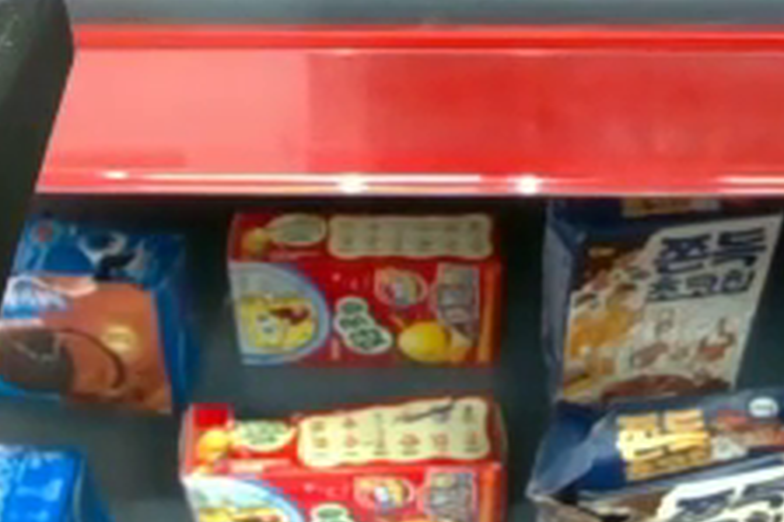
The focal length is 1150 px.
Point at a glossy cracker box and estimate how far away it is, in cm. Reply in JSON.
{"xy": [365, 289], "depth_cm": 63.2}
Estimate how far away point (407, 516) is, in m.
0.560
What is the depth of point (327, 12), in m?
0.270
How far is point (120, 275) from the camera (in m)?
0.603
